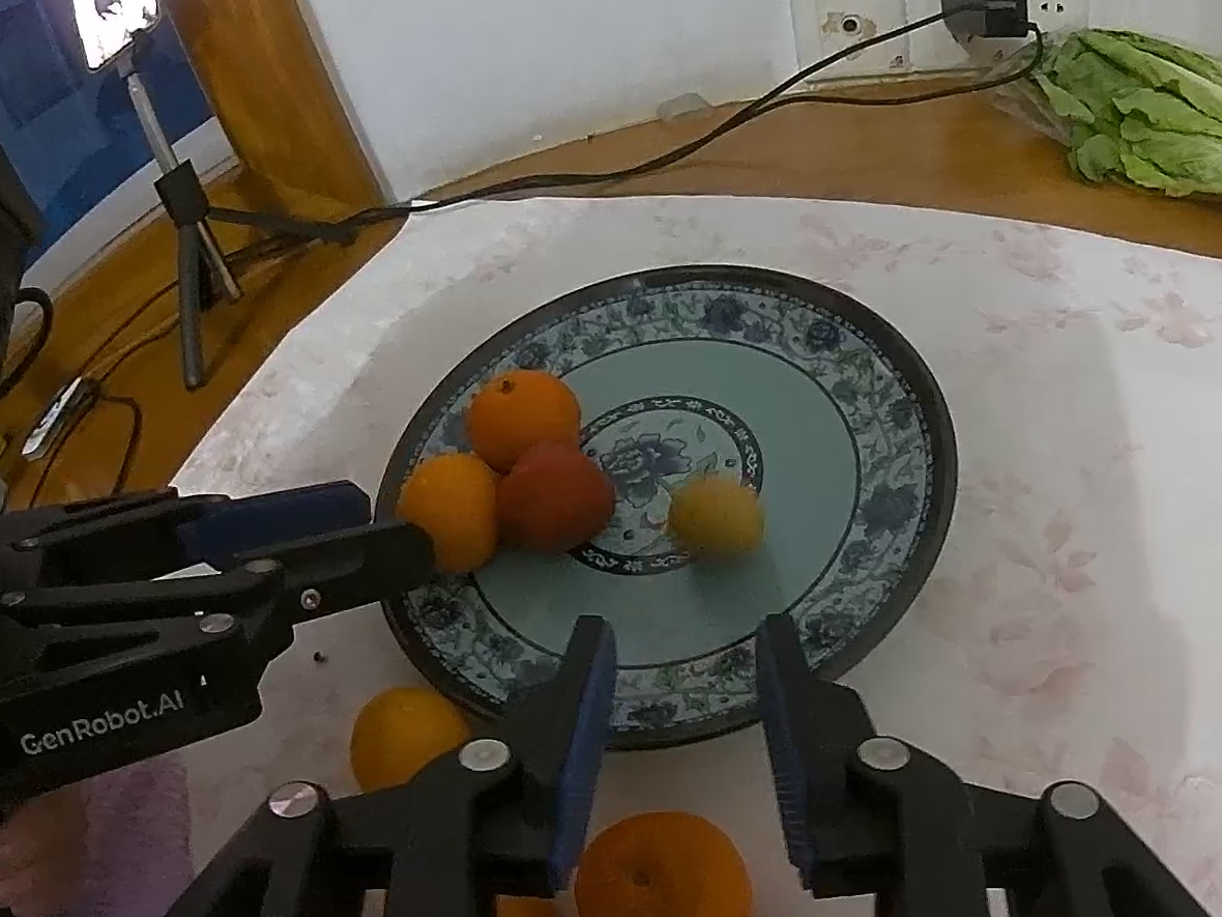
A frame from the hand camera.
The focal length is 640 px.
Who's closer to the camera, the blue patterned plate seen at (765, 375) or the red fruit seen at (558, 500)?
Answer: I'd say the red fruit.
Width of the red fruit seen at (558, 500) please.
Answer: I'd estimate 1.1 inches.
